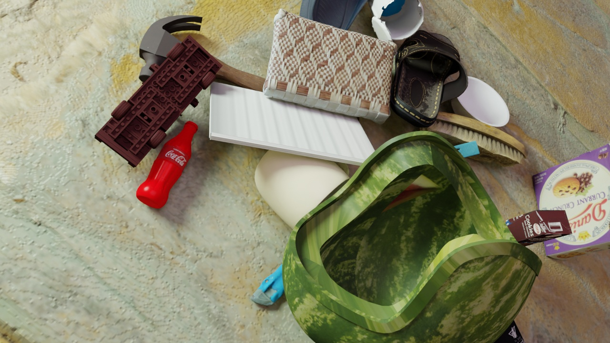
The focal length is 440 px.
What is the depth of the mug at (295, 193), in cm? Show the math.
Edges: (276, 214), (335, 162)
Actual size ≈ 10.1 cm
Size in pixels = √((335 − 276)² + (214 − 162)²) = 79 px
Distance = focal length × actual size ÷ size in pixels = 440 × 10.1 ÷ 79 = 56.3 cm
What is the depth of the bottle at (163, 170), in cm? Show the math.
Edges: (191, 122), (146, 205)
Actual size ≈ 11.8 cm
Size in pixels = √((191 − 146)² + (205 − 122)²) = 94 px
Distance = focal length × actual size ÷ size in pixels = 440 × 11.8 ÷ 94 = 55.2 cm
